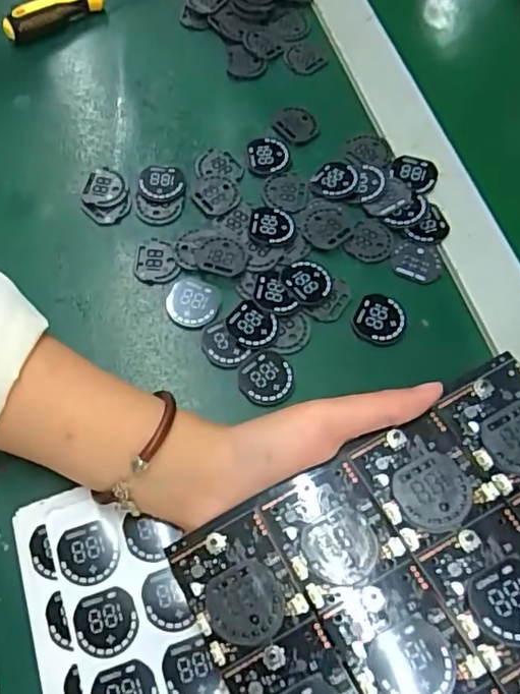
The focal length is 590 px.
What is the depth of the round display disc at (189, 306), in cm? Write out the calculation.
Edges: (165, 303), (220, 303)
Real span ≈ 3.3 cm
Apparent span = 220 − 165 = 55 px
Depth = focal length × real span ÷ apparent span = 590 × 3.3 ÷ 55 = 35.4 cm
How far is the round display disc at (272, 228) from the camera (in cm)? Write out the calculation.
Edges: (248, 226), (295, 226)
Real span ≈ 3.0 cm
Apparent span = 295 − 248 = 47 px
Depth = focal length × real span ÷ apparent span = 590 × 3.0 ÷ 47 = 37.7 cm
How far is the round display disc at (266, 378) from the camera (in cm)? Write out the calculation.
Edges: (237, 378), (295, 378)
Real span ≈ 3.2 cm
Apparent span = 295 − 237 = 58 px
Depth = focal length × real span ÷ apparent span = 590 × 3.2 ÷ 58 = 32.6 cm
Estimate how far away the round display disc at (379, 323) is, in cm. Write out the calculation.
Edges: (351, 320), (407, 320)
Real span ≈ 3.2 cm
Apparent span = 407 − 351 = 56 px
Depth = focal length × real span ÷ apparent span = 590 × 3.2 ÷ 56 = 33.7 cm
